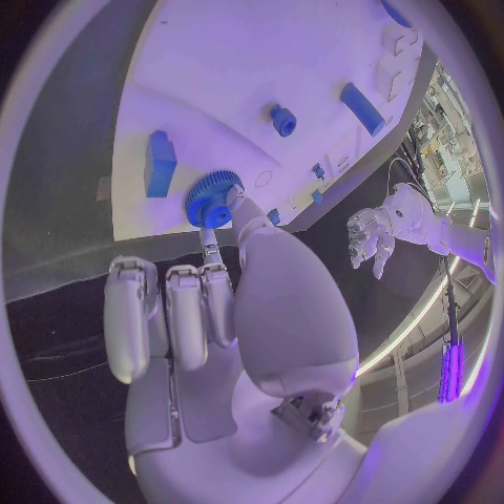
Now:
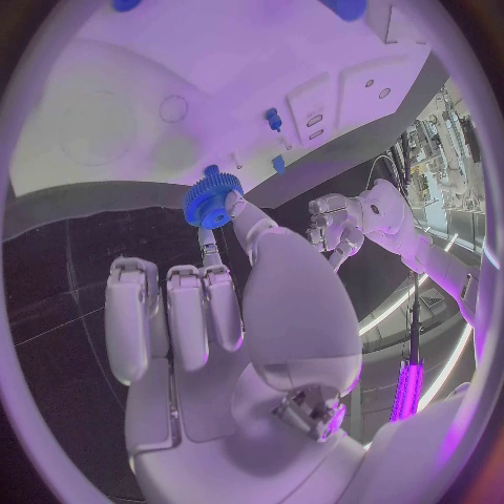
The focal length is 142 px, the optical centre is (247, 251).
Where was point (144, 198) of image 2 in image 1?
[219, 242]
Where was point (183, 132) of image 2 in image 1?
[263, 192]
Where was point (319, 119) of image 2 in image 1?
[346, 158]
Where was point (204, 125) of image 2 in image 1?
[276, 185]
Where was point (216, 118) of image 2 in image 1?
[284, 179]
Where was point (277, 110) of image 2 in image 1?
[319, 163]
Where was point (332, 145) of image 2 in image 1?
[354, 167]
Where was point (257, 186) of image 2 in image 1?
[298, 215]
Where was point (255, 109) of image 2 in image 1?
[307, 167]
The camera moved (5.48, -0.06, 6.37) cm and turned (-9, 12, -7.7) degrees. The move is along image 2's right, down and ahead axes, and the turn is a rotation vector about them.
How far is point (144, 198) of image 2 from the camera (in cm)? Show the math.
Same point in image 1: (219, 242)
Lens distortion: too large to triangulate
Estimated depth ≈ 17.0 cm
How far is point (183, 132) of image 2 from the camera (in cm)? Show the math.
Same point in image 1: (263, 192)
Lens distortion: too large to triangulate
Estimated depth ≈ 10.7 cm
